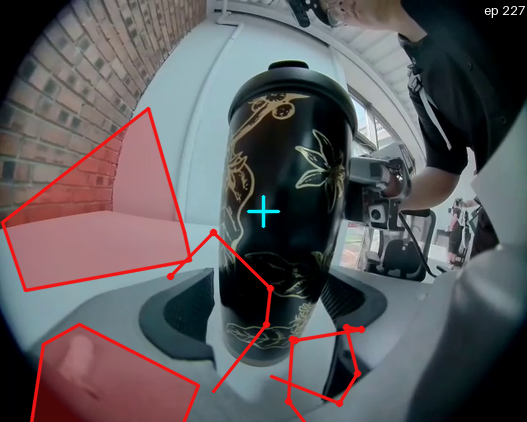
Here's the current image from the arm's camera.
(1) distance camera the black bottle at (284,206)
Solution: about 65 mm
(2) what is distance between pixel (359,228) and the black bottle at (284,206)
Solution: about 1783 mm
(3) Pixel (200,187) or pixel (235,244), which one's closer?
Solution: pixel (235,244)
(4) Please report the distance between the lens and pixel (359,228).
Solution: about 1360 mm
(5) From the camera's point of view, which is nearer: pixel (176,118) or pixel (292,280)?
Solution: pixel (292,280)
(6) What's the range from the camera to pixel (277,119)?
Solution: about 61 mm
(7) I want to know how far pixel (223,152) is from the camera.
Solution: about 519 mm
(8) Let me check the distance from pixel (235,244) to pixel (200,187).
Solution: about 518 mm
